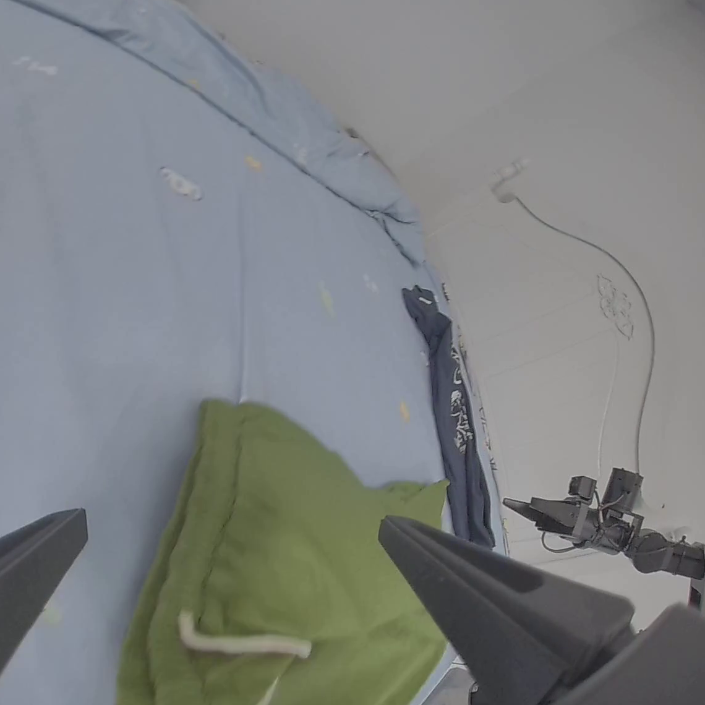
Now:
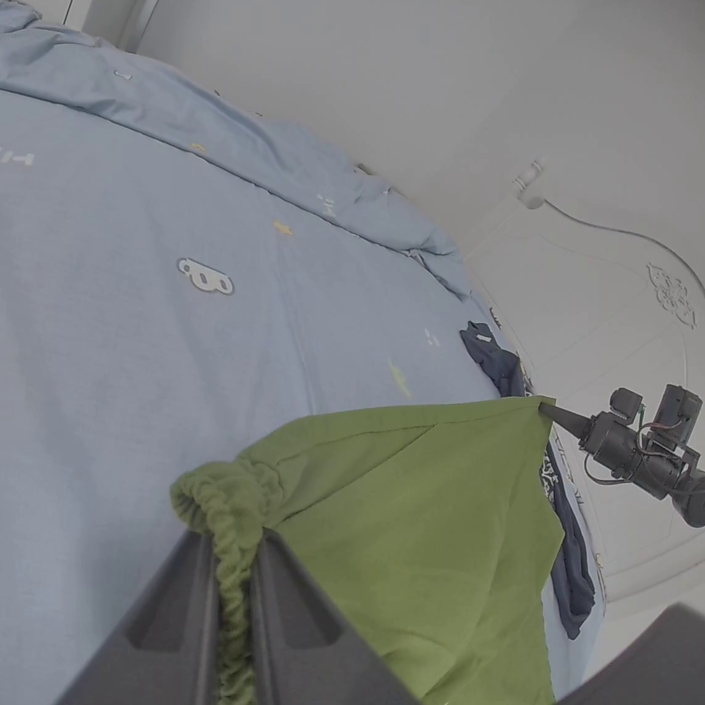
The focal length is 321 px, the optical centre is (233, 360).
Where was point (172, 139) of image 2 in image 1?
[173, 72]
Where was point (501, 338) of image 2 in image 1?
[443, 306]
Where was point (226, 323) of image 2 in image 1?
[192, 219]
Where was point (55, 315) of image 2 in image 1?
[68, 186]
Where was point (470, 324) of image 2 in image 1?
[415, 287]
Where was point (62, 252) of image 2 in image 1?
[76, 145]
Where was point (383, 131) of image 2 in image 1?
[379, 101]
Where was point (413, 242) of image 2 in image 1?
[377, 204]
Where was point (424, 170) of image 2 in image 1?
[411, 147]
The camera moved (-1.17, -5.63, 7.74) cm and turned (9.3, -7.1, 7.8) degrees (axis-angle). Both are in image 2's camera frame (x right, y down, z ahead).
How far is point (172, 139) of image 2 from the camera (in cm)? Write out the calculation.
Same point in image 1: (173, 72)
Lens distortion: too large to triangulate
Depth by eye ≈ 39.9 cm
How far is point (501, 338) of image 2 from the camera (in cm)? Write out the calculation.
Same point in image 1: (443, 306)
Lens distortion: too large to triangulate
Depth by eye ≈ 83.7 cm
